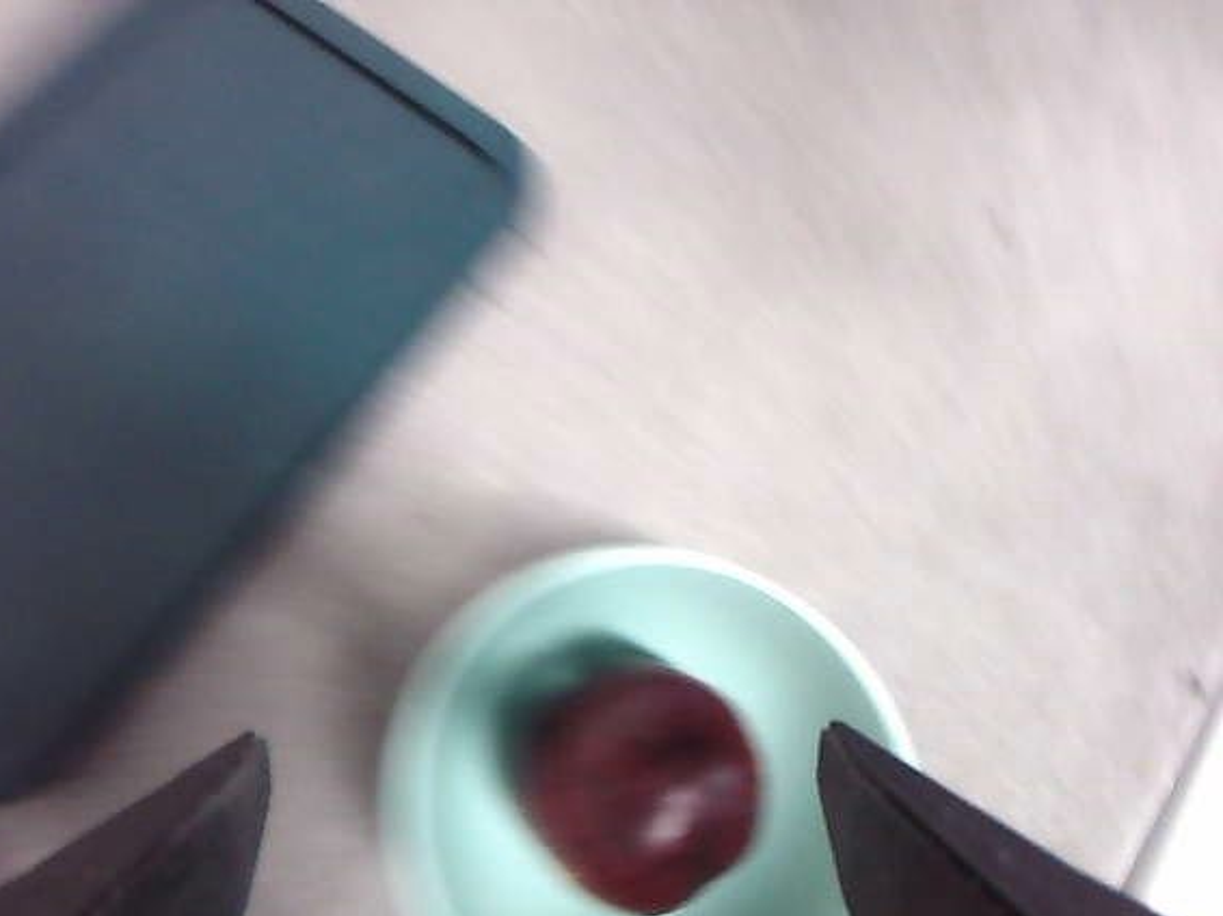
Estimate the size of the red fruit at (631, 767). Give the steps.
Actual span ≈ 5.4 cm
Edge pixels: (575, 692), (714, 877)
Span in pixels = √((714 − 575)² + (877 − 692)²) = 231 px
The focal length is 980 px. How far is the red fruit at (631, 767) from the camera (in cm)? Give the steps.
Depth = focal length × actual span ÷ span in pixels = 980 × 5.4 ÷ 231 = 22.9 cm
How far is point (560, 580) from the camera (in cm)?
25.4
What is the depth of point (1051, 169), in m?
0.35
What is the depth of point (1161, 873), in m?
0.28
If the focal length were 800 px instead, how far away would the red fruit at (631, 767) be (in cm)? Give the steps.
Depth = focal length × actual span ÷ span in pixels = 800 × 5.4 ÷ 231 = 18.7 cm
